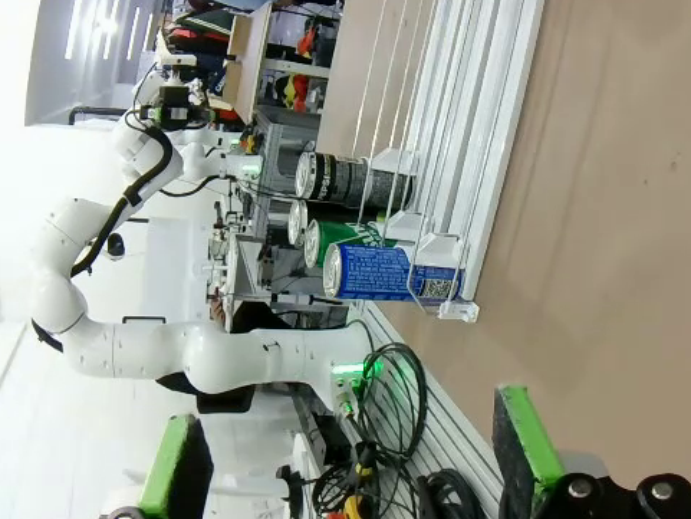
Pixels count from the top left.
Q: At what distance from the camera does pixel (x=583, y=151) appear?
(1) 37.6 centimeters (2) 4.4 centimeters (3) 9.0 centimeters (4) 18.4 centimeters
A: (1)
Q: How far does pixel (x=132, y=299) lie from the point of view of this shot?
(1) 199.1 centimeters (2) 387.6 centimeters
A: (2)
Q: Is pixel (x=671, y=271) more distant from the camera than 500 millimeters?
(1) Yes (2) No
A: (2)
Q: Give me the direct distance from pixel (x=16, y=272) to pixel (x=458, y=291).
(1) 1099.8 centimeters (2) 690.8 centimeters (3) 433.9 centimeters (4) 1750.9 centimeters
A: (3)
